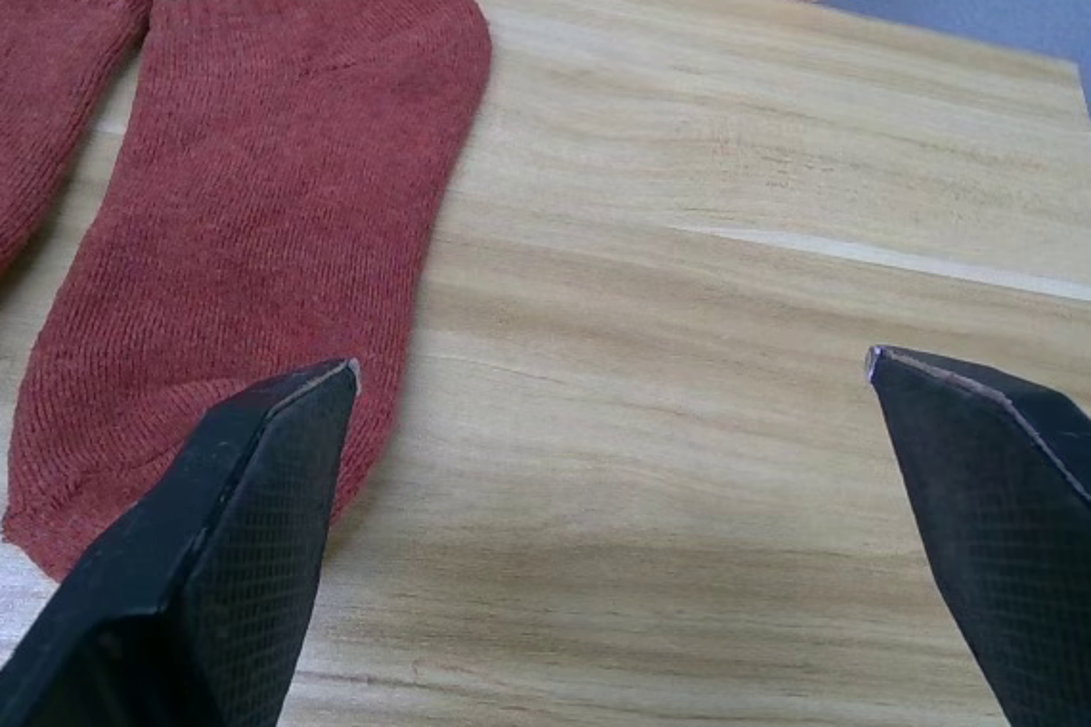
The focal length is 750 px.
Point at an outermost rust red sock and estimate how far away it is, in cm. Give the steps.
Pixel: (255, 243)
Endpoints: (95, 222), (412, 310)
Size in pixels = sqrt((412 - 95)^2 + (310 - 222)^2) = 329 px
True size ≈ 7.4 cm
Distance from the camera = focal length * true size / size in pixels = 750 * 7.4 / 329 = 16.9 cm
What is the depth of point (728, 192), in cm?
20.4
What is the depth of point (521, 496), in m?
0.158
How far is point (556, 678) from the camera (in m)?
0.145
